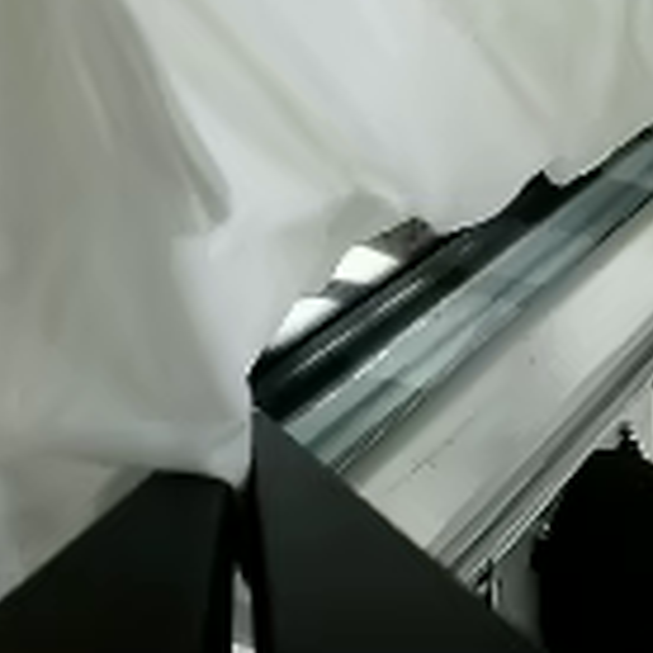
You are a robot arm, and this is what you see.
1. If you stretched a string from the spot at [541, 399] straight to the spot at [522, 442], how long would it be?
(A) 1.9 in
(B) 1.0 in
B
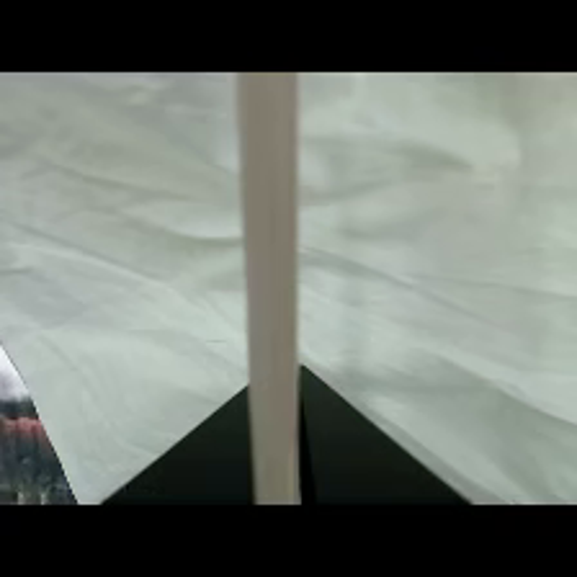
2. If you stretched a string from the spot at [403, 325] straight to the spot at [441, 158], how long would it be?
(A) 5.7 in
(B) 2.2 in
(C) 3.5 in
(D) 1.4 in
B
